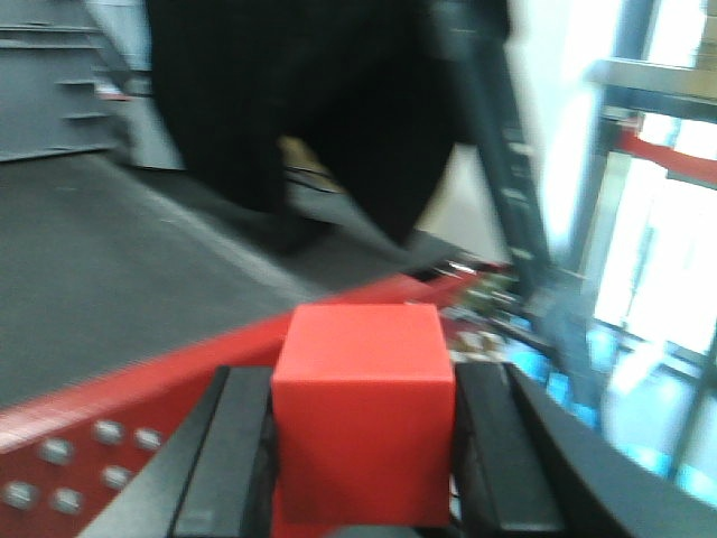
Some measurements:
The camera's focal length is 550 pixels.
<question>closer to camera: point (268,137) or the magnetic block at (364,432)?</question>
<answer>The magnetic block at (364,432).</answer>
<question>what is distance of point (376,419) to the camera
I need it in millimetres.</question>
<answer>98 mm.</answer>
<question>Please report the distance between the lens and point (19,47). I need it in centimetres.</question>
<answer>103.8 cm.</answer>
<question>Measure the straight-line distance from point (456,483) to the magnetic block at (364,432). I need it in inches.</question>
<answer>0.9 in.</answer>
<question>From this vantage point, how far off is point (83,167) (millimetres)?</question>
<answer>1030 mm.</answer>
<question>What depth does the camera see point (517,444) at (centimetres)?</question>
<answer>8.8 cm.</answer>
